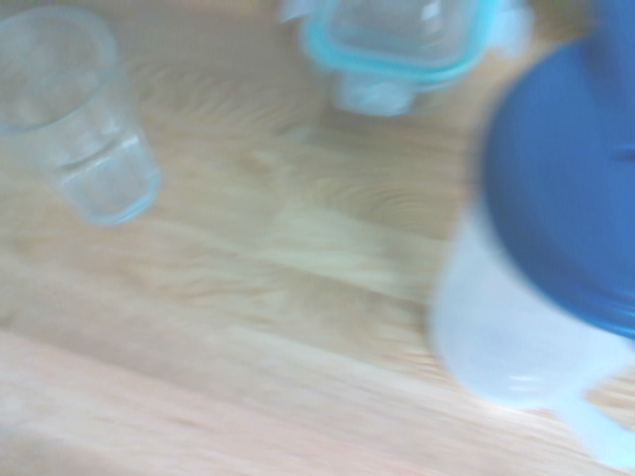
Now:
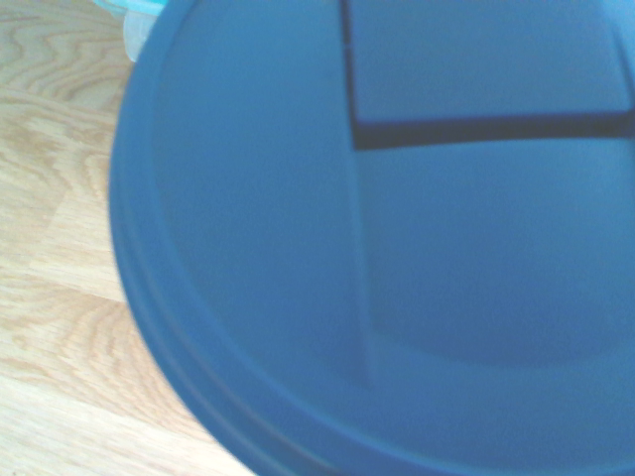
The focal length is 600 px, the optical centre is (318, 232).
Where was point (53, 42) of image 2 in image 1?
[262, 95]
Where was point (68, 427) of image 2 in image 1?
[296, 363]
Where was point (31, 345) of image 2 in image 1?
[265, 306]
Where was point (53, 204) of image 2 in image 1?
[272, 210]
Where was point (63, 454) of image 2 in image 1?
[293, 381]
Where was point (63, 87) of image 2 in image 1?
[273, 128]
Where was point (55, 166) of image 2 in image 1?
[273, 182]
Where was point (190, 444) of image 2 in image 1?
[383, 378]
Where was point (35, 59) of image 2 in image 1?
[250, 108]
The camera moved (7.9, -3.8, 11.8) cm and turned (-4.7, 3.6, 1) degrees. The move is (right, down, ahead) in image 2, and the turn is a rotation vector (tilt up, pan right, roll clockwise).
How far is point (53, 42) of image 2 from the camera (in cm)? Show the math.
In image 1: (262, 95)
Lens distortion: small
Corrected for the turn = (262, 95) rotated by (4.7, -3.6, -1) degrees = (219, 42)
Disparity in x = 219 - 53 = 166 px
Pixels from centre = 219 - 318 = -99 px
Depth = (focal length * move right - pixels from centre * move ahead) / disparity = (600 * 7.9 - (-99) * 11.8) / 166 = (4740 - (-1168.2)) / 166 = 5908.2 / 166 = 35.6 cm
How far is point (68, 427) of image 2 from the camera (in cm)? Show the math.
In image 1: (296, 363)
Lens distortion: small
Corrected for the turn = (296, 363) rotated by (4.7, -3.6, -1) degrees = (261, 313)
Disparity in x = 261 - 68 = 193 px
Pixels from centre = 261 - 318 = -57 px
Depth = (focal length * move right - pixels from centre * move ahead) / disparity = (600 * 7.9 - (-57) * 11.8) / 193 = (4740 - (-672.6)) / 193 = 5412.6 / 193 = 28.0 cm
